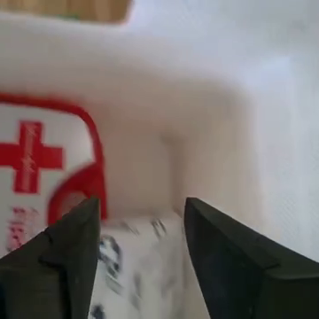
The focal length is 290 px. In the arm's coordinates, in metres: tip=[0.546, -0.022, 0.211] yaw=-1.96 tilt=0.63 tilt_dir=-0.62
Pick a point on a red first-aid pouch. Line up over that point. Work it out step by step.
Red first-aid pouch: pixel (26, 181)
Going straight down, the gripper lands at: (114, 223)
Offset right in the image ≈ -0.063 m
Offset up in the image ≈ 0.032 m
Image right, in the arm's axes = (cos(yaw), sin(yaw)) = (cos(-1.96), sin(-1.96)) = (-0.379, -0.925)
Image up, in the arm's axes = (-sin(yaw), cos(yaw)) = (0.925, -0.379)
Move = offset right × image right + offset up × image up = -0.063 × (-0.379, -0.925) + 0.032 × (0.925, -0.379) = (0.053, 0.046) m
Target = tip + move = (0.546, -0.022) + (0.053, 0.046) = (0.599, 0.024) m
Length of the move = √(0.053² + 0.046²) = 0.070 m
Lined up before the move (within 0.02 m)? 0.070 ≥ 0.02, so no
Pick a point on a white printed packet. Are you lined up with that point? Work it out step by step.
White printed packet: pixel (132, 257)
Going straight down, the gripper lands at: (114, 223)
Offset right in the image ≈ 0.013 m
Offset up in the image ≈ -0.022 m
Image right, in the arm's axes = (cos(yaw), sin(yaw)) = (cos(-1.96), sin(-1.96)) = (-0.379, -0.925)
Image up, in the arm's axes = (-sin(yaw), cos(yaw)) = (0.925, -0.379)
Move = offset right × image right + offset up × image up = 0.013 × (-0.379, -0.925) + (-0.022) × (0.925, -0.379) = (-0.025, -0.004) m
Target = tip + move = (0.546, -0.022) + (-0.025, -0.004) = (0.521, -0.026) m
Length of the move = √((-0.025)² + (-0.004)²) = 0.025 m
Lined up (within 0.02 m)? 0.025 ≥ 0.02, so no
